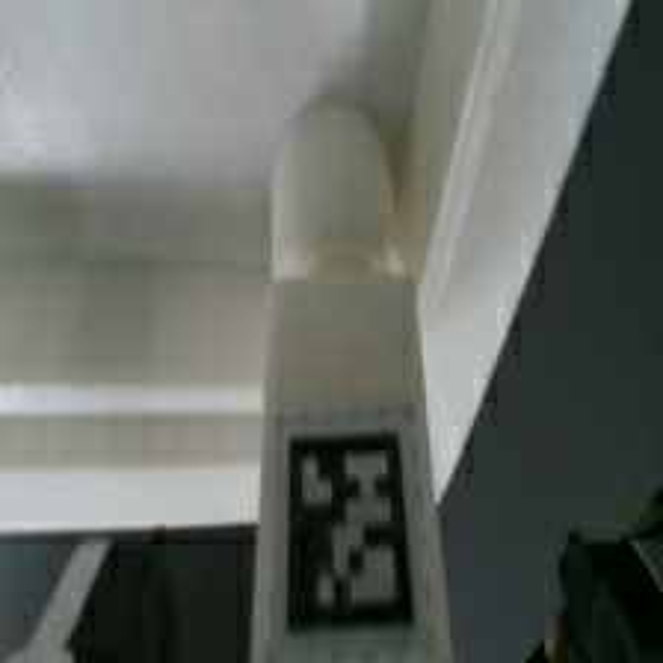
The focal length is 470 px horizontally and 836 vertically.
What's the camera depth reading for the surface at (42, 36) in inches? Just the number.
3.8
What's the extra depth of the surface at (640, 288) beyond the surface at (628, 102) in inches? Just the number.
1.4
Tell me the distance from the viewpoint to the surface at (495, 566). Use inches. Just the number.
9.9
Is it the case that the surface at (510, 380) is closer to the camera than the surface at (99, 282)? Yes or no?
No.
